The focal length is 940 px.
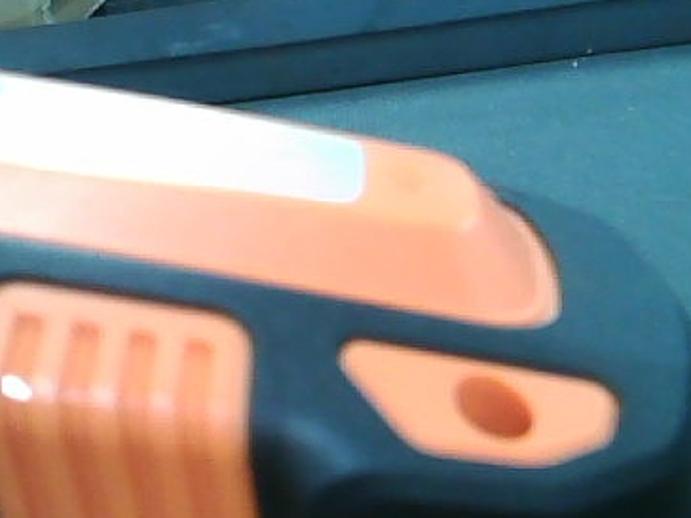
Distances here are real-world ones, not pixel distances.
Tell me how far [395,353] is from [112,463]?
22 mm

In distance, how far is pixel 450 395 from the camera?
0.222ft

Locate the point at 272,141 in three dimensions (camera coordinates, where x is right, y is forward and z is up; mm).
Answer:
(-7, 92, 12)

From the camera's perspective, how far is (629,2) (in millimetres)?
706

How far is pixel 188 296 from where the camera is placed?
6.9 centimetres

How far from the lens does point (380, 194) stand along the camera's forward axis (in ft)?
0.276

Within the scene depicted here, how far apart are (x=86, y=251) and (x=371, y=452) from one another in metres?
0.026

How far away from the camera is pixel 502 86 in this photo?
0.685 meters

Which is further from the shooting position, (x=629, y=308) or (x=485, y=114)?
(x=485, y=114)

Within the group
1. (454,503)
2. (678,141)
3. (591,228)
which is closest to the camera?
(454,503)

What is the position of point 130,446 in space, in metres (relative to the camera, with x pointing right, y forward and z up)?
(-0.015, 0.064, -0.013)

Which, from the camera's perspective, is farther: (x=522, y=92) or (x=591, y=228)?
(x=522, y=92)

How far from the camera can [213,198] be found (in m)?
0.079

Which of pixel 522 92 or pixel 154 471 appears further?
pixel 522 92

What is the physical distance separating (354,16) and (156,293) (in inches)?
26.53

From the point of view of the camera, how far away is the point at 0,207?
0.237 ft

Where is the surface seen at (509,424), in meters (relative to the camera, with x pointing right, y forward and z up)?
(0.012, 0.068, -0.012)

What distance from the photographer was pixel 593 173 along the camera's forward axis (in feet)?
1.720

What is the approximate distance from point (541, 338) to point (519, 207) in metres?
0.022

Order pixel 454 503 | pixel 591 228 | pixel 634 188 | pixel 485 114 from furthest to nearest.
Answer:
1. pixel 485 114
2. pixel 634 188
3. pixel 591 228
4. pixel 454 503

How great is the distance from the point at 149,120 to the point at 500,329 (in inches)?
1.59

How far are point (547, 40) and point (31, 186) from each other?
687mm

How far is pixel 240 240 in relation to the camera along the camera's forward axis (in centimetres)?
7.5
